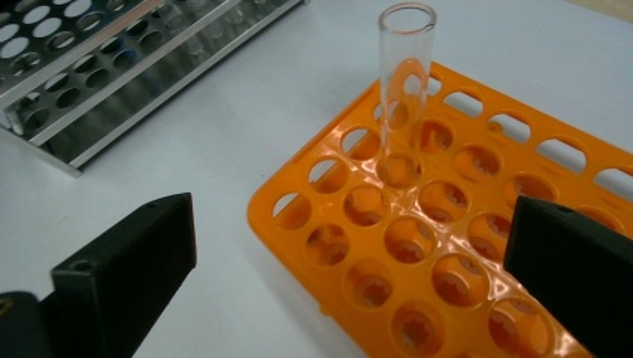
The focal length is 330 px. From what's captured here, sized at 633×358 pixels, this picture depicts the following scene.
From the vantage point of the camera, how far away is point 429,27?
84 millimetres

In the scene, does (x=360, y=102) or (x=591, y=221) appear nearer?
(x=591, y=221)

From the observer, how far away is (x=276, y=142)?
0.222 meters

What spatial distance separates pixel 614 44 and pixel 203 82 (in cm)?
28.9

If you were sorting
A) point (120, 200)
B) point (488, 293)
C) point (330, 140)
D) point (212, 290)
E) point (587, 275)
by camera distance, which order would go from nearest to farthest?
point (587, 275) < point (488, 293) < point (330, 140) < point (212, 290) < point (120, 200)

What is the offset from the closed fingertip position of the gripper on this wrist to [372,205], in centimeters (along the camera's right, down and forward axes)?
(1.5, 0.5, 2.5)

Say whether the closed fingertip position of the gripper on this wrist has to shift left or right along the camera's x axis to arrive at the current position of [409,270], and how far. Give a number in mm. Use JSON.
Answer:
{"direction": "right", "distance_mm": 26}

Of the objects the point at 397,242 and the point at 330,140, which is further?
the point at 330,140

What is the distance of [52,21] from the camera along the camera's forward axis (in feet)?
0.703

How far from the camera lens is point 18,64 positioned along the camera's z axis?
198 millimetres

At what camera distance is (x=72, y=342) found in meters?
0.058

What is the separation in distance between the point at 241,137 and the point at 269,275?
10.1 cm

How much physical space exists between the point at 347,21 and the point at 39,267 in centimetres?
28.7

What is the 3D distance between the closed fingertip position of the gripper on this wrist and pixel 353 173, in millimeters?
33

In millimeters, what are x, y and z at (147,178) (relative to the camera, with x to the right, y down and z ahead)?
(-121, 0, 231)

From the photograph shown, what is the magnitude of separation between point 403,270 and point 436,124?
6.9cm

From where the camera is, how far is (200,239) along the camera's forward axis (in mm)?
199

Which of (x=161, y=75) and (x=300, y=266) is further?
(x=161, y=75)

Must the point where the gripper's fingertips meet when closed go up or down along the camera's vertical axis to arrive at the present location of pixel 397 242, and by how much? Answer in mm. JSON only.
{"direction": "down", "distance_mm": 18}

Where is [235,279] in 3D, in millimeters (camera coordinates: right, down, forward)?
(-46, 57, 182)

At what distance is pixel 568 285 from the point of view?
0.071 meters

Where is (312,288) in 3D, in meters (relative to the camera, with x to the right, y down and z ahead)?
(-0.001, 0.043, 0.126)

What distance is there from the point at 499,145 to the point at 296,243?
95 mm

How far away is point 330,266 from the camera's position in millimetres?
126

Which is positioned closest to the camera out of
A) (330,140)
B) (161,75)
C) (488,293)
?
(488,293)

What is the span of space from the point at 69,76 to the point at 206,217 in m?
0.148

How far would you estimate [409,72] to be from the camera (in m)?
0.095
